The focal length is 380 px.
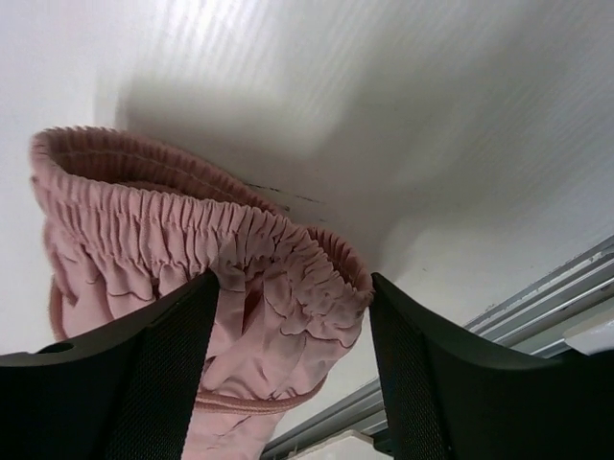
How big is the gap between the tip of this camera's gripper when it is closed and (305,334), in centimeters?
2.5

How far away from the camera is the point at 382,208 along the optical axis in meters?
0.17

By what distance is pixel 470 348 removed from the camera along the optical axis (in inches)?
2.95

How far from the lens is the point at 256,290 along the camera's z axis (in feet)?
0.49

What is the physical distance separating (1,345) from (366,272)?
40.3cm

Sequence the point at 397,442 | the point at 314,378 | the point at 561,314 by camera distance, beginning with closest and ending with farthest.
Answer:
the point at 397,442 < the point at 314,378 < the point at 561,314

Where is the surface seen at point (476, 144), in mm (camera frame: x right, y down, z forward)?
(64, -34, 140)

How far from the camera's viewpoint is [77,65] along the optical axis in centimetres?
15.0

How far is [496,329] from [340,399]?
0.15m

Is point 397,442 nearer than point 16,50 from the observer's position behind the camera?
Yes

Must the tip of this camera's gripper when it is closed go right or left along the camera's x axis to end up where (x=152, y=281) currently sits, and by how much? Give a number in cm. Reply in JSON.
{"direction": "left", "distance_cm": 5.3}

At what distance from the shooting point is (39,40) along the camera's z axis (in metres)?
0.15

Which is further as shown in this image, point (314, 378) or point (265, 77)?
point (314, 378)

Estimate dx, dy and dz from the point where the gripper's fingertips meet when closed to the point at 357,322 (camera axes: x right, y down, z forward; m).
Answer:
(0.026, 0.017, -0.005)

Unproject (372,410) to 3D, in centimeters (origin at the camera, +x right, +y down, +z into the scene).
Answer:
(5.4, 14.5, 31.0)

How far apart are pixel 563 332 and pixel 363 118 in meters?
0.16

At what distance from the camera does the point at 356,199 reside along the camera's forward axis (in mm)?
168

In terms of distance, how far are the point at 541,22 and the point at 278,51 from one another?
0.08 meters

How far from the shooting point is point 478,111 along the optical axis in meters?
0.13

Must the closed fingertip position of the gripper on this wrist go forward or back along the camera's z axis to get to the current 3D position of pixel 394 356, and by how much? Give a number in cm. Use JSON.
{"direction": "back", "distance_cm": 4.6}

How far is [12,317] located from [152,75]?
289 millimetres

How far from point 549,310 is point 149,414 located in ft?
0.64

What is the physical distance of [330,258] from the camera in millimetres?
156

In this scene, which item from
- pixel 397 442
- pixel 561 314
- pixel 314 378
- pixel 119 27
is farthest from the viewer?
pixel 561 314

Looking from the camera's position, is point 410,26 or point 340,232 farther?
point 340,232

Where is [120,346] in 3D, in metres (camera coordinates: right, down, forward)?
(-0.038, 0.022, 0.075)

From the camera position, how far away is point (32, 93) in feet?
0.54
